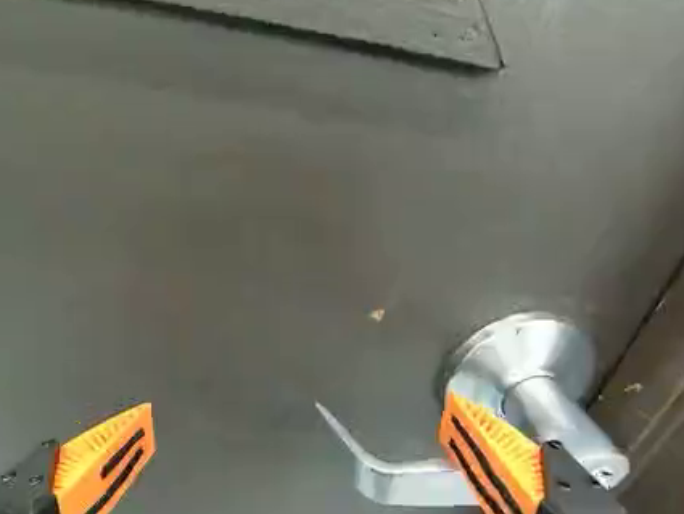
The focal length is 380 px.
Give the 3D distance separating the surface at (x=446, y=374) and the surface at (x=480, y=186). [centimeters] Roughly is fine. 10
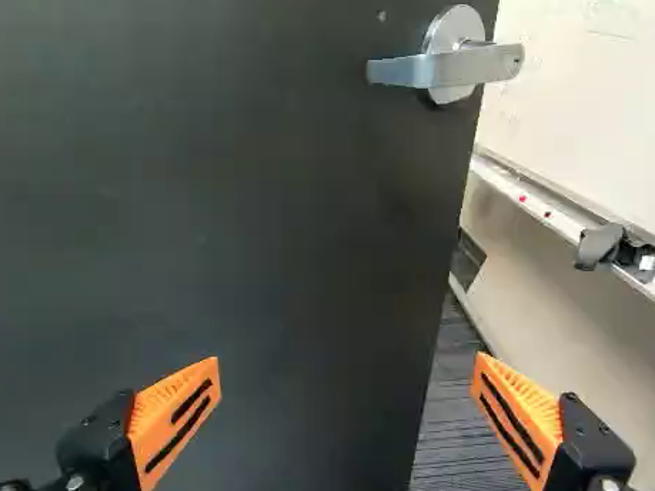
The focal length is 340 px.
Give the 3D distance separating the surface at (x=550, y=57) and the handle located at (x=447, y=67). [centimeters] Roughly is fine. 83
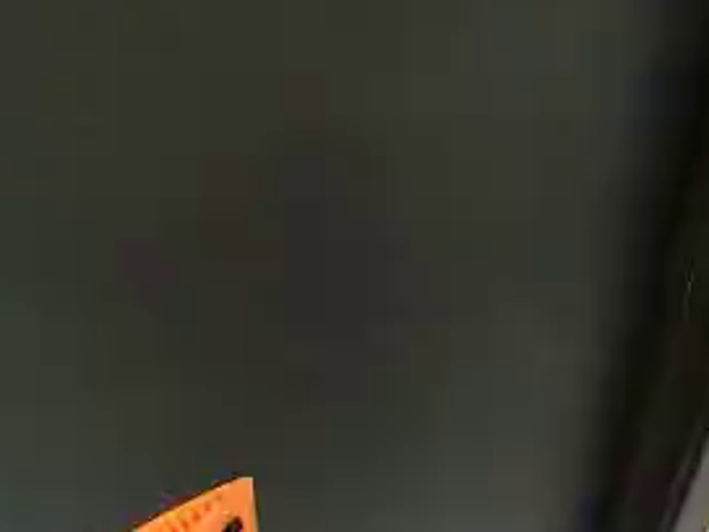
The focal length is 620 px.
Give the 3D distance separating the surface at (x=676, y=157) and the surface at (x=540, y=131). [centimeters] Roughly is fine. 10
